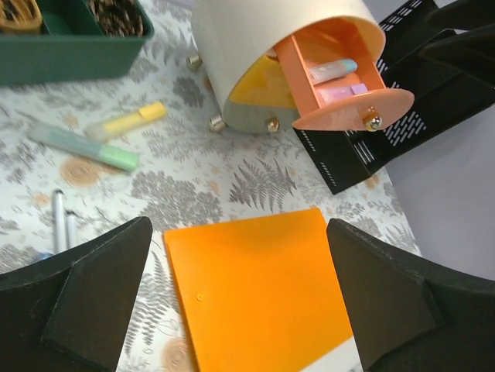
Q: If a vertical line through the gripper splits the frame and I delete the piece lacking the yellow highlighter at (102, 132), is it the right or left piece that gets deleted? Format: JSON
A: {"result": "right"}
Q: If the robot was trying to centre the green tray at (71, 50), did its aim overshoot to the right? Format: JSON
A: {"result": "yes"}
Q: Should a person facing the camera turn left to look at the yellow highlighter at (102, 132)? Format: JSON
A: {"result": "no"}
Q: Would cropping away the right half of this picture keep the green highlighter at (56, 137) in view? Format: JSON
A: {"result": "yes"}
